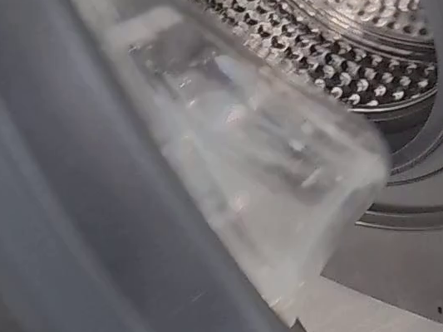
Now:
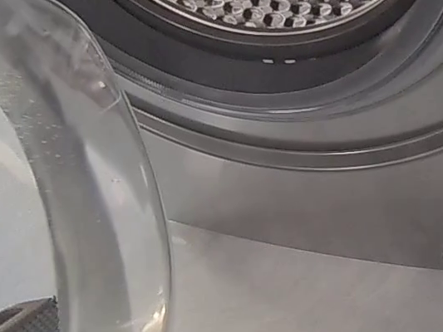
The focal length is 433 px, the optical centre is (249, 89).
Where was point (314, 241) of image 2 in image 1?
[338, 272]
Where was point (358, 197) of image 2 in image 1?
[374, 245]
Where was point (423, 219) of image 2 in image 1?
[424, 275]
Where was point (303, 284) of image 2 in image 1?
[322, 305]
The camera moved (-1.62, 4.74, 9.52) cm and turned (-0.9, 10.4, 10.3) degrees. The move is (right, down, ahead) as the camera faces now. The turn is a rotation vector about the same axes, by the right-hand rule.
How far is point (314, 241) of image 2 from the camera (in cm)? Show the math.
Same point in image 1: (338, 272)
Lens distortion: too large to triangulate
Depth by eye ≈ 50.1 cm
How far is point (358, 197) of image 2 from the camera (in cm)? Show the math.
Same point in image 1: (374, 245)
Lens distortion: too large to triangulate
Depth by eye ≈ 37.5 cm
